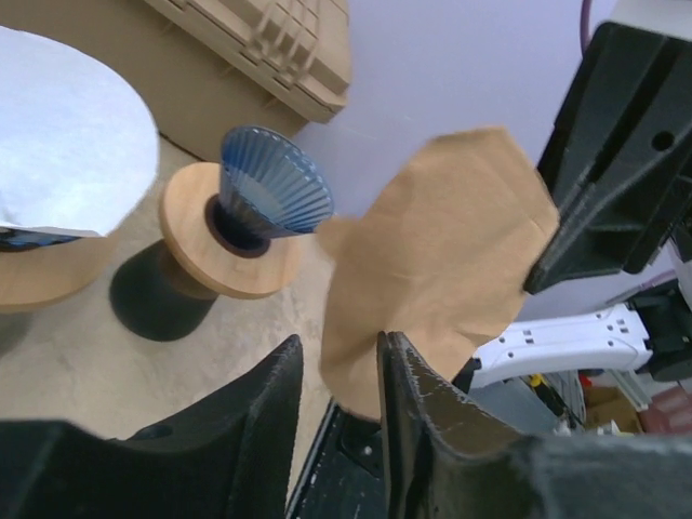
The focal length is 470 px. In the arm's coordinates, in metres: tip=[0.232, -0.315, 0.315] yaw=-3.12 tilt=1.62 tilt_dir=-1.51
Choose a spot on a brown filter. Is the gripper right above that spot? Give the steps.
Brown filter: pixel (437, 254)
Where the gripper would land: below the picture
Error right in the picture: about 0.004 m
Error up in the picture: about 0.013 m
Picture right, in the arm's axes = (cos(yaw), sin(yaw)) = (cos(-3.12), sin(-3.12)) = (-1.000, -0.022)
Picture up, in the arm's axes = (-sin(yaw), cos(yaw)) = (0.022, -1.000)
Move = error right * picture right + error up * picture up = 0.004 * (-1.000, -0.022) + 0.013 * (0.022, -1.000) = (-0.004, -0.013) m
Target = tip + move = (0.232, -0.315) + (-0.004, -0.013) = (0.228, -0.328) m
Distance to move = sqrt((-0.004)^2 + (-0.013)^2) = 0.014 m
Lined up (within 0.02 m)? 0.014 < 0.02, so yes
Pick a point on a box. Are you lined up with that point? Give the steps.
Box: pixel (229, 64)
Where the gripper would land: below the picture
Error right in the picture: about -0.057 m
Error up in the picture: about 0.389 m
Picture right, in the arm's axes = (cos(yaw), sin(yaw)) = (cos(-3.12), sin(-3.12)) = (-1.000, -0.022)
Picture up, in the arm's axes = (-sin(yaw), cos(yaw)) = (0.022, -1.000)
Move = error right * picture right + error up * picture up = -0.057 * (-1.000, -0.022) + 0.389 * (0.022, -1.000) = (0.066, -0.388) m
Target = tip + move = (0.232, -0.315) + (0.066, -0.388) = (0.298, -0.703) m
Distance to move = sqrt(0.066^2 + (-0.388)^2) = 0.394 m
Lined up (within 0.02 m)? 0.394 >= 0.02, so no
